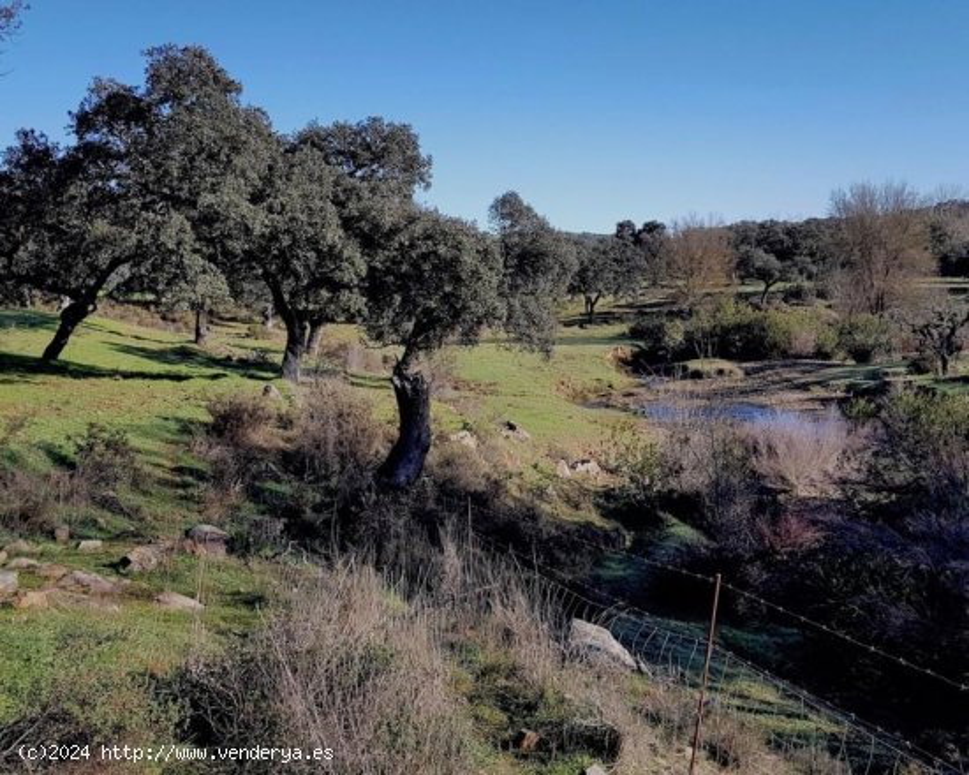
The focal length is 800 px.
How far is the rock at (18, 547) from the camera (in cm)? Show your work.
Edge pixels: (0, 549), (37, 549)
Actual size ≈ 37.6 cm
Apparent size = 37 − 0 = 37 px
Depth = focal length × actual size ÷ apparent size = 800 × 37.6 ÷ 37 = 813.0 cm
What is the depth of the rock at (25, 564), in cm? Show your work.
Edge pixels: (7, 563), (40, 565)
Actual size ≈ 30.3 cm
Apparent size = √((40 − 7)² + (565 − 563)²) = 33 px
Depth = focal length × actual size ÷ apparent size = 800 × 30.3 ÷ 33 = 734.5 cm
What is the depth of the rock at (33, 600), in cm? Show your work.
Edge pixels: (13, 600), (48, 600)
Actual size ≈ 26.1 cm
Apparent size = 48 − 13 = 35 px
Depth = focal length × actual size ÷ apparent size = 800 × 26.1 ÷ 35 = 596.6 cm
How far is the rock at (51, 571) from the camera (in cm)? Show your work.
Edge pixels: (38, 566), (65, 576)
Actual size ≈ 25.6 cm
Apparent size = √((65 − 38)² + (576 − 566)²) = 29 px
Depth = focal length × actual size ÷ apparent size = 800 × 25.6 ÷ 29 = 706.2 cm
